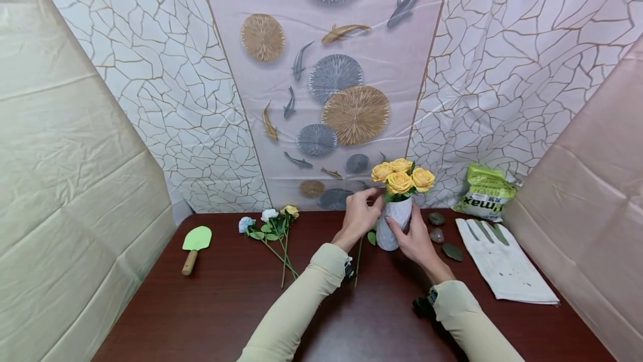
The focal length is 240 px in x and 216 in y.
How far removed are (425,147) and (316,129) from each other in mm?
284

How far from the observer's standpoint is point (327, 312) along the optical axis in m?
0.543

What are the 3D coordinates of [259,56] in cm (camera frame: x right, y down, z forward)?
(-10.8, -26.2, 46.3)

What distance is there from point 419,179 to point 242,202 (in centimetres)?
54.1

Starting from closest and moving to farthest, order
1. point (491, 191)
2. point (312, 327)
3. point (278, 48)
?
1. point (278, 48)
2. point (312, 327)
3. point (491, 191)

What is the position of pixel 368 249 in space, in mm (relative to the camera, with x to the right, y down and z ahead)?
(144, 207, 661)

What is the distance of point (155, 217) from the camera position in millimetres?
698

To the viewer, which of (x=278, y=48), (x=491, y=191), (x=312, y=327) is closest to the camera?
(x=278, y=48)

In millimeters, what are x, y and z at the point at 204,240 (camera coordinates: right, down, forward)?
(-328, 195, 711)

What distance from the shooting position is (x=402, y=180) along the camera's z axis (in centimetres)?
49.8

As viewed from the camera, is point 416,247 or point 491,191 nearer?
point 416,247

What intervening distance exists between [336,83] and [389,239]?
432mm

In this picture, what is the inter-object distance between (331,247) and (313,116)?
0.314m

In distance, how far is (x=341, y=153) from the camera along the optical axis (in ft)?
2.013

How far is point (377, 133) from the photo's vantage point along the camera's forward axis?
0.576 meters

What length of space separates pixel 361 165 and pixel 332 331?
16.84 inches

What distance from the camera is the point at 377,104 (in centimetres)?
52.2

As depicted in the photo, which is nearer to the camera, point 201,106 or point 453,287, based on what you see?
point 453,287

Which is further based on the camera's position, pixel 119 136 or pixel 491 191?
pixel 491 191

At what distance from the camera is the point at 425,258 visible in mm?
514

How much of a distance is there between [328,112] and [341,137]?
77 millimetres

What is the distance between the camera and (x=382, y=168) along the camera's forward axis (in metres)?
0.535

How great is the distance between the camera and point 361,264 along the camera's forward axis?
0.624 m
